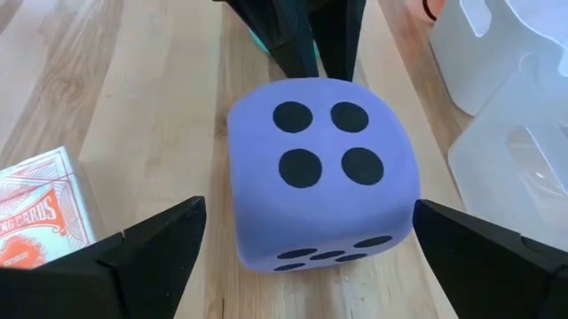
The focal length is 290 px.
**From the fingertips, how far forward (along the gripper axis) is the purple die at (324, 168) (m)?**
0.009 meters

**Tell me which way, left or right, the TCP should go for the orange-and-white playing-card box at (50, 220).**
left

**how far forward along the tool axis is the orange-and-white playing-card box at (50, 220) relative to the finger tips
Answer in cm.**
3.3 centimeters

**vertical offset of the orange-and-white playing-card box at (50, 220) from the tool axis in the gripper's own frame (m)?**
0.026 meters down

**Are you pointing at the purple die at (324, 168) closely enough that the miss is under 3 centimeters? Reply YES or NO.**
YES

